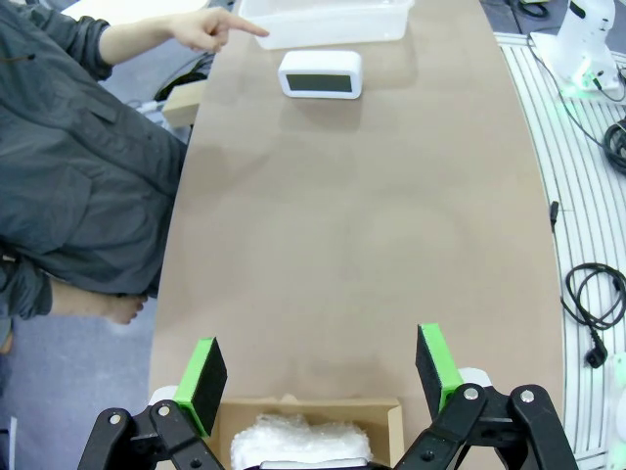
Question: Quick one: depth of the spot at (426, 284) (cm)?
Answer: 45.8 centimeters

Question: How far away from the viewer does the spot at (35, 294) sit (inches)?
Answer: 17.6 inches

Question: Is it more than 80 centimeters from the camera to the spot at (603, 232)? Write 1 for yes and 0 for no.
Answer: 0

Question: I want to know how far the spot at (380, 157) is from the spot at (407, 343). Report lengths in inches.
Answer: 10.9 inches

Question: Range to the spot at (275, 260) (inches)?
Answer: 19.9 inches

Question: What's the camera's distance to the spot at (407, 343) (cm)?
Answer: 43.8 centimeters

